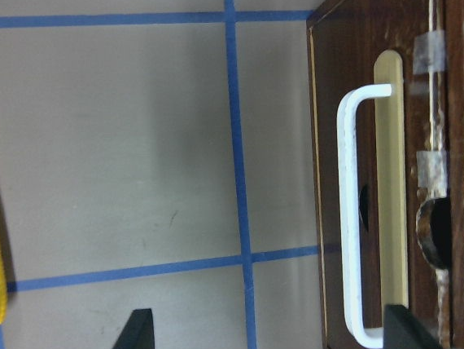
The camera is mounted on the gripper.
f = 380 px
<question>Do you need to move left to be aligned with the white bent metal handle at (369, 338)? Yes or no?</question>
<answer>No</answer>
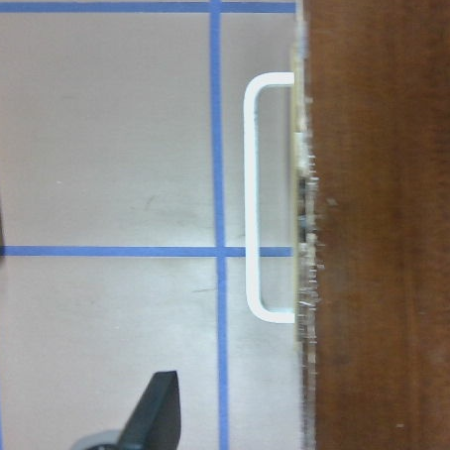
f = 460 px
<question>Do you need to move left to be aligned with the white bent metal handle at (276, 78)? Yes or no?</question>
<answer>Yes</answer>
